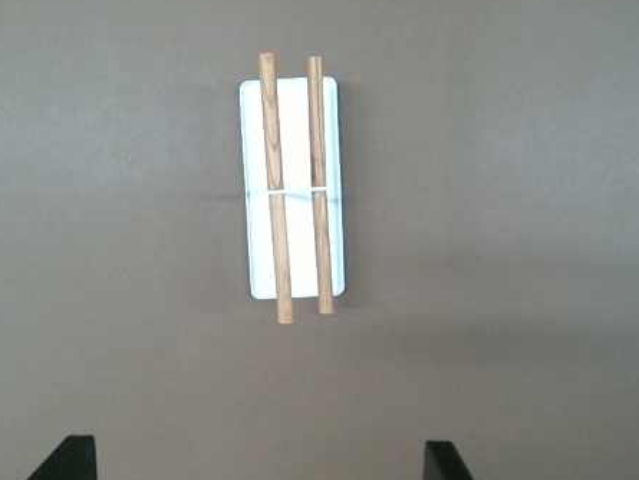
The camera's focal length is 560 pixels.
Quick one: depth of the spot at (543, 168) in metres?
around 0.640 metres
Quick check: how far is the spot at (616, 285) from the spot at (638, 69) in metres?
around 0.242 metres
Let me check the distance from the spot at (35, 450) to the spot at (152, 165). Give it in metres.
around 0.368 metres
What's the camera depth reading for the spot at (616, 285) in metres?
around 0.656 metres
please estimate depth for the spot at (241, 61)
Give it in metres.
around 0.613 metres
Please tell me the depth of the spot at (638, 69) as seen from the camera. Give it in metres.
around 0.636 metres
